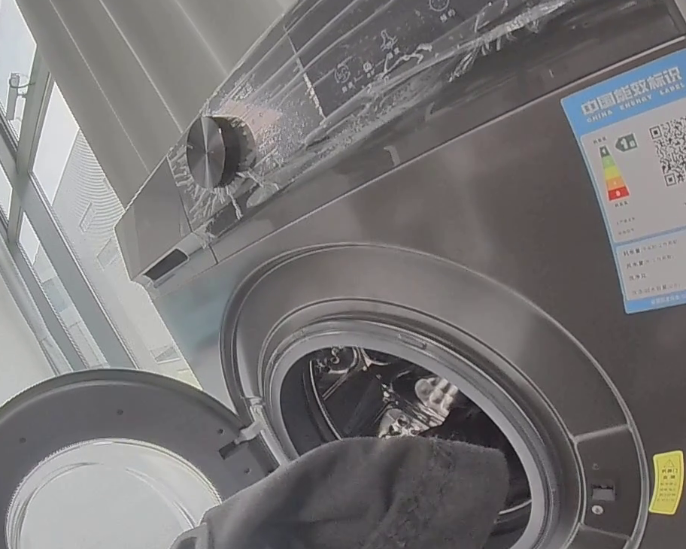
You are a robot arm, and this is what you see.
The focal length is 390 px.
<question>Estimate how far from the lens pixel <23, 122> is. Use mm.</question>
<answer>Looks like 1808mm.</answer>
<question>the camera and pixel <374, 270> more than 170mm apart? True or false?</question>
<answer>True.</answer>
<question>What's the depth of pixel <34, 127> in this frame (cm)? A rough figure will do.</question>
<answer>Around 178cm.</answer>
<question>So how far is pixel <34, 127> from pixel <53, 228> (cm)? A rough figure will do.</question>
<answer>Around 74cm, point to point.</answer>
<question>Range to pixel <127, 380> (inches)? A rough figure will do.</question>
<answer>Depth: 16in.</answer>
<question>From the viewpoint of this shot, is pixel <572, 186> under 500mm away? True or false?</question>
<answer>True.</answer>
